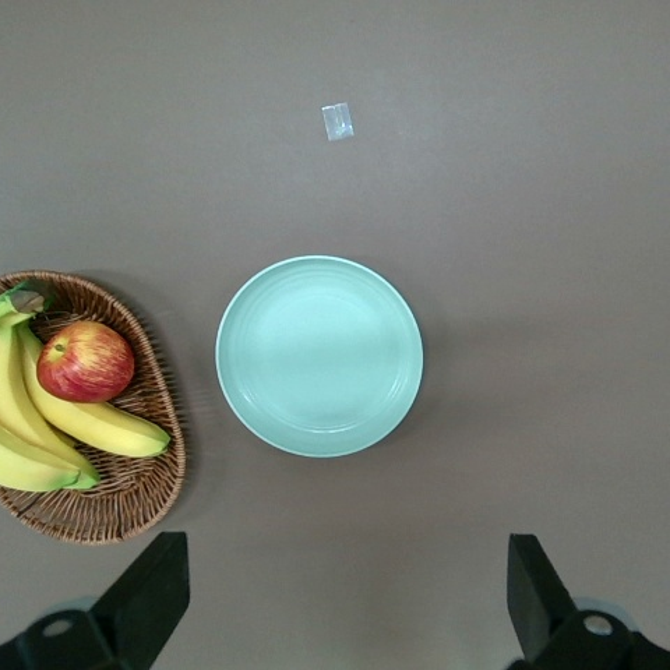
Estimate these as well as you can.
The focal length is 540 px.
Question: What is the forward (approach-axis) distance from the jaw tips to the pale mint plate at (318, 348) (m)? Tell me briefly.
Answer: 0.374 m more.

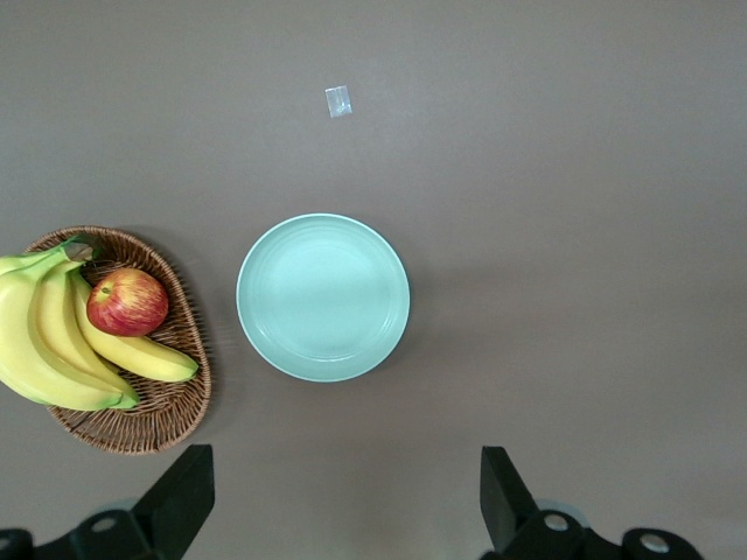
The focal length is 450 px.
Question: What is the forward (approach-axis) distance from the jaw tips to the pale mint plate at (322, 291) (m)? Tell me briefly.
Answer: 0.374 m more.

